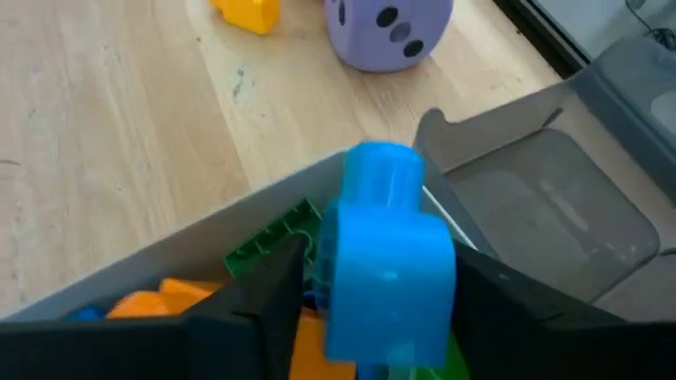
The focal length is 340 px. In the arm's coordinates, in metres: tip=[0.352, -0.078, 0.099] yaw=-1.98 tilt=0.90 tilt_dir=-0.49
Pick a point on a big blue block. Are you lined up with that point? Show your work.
Big blue block: at (382, 253)
Spot straight below the gripper: (372, 250)
Gap right in the picture ≈ -0.002 m
Gap up in the picture ≈ -0.011 m
Picture right, in the arm's axes = (cos(yaw), sin(yaw)) = (cos(-1.98), sin(-1.98)) = (-0.398, -0.917)
Picture up, in the arm's axes = (-sin(yaw), cos(yaw)) = (0.917, -0.398)
Move = gap right · picture right + gap up · picture up = -0.002 · (-0.398, -0.917) + (-0.011) · (0.917, -0.398) = (-0.009, 0.006) m
Goal = tip + move = (0.352, -0.078) + (-0.009, 0.006) = (0.343, -0.072) m
Length of the move = √((-0.009)² + 0.006²) = 0.011 m
Lined up (within 0.02 m)? 0.011 < 0.02, so yes
